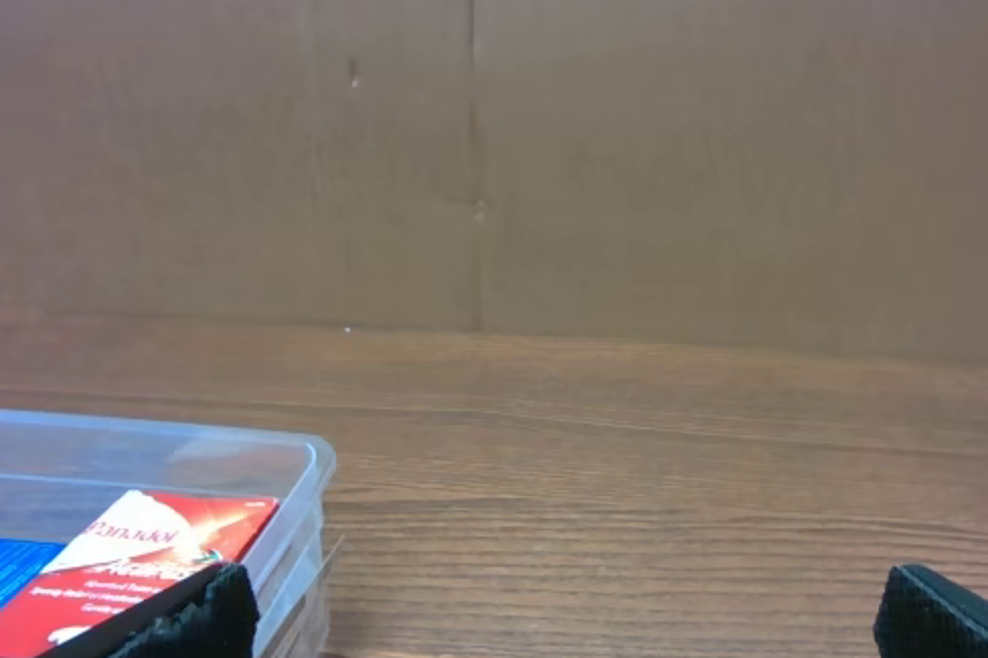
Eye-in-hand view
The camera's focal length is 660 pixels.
**Does the container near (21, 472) lie closer than 62cm to the tips of the claw?
A) No B) Yes**
B)

**Does the red box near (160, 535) lie closer than 30cm to the tips of the claw?
A) Yes B) No**
A)

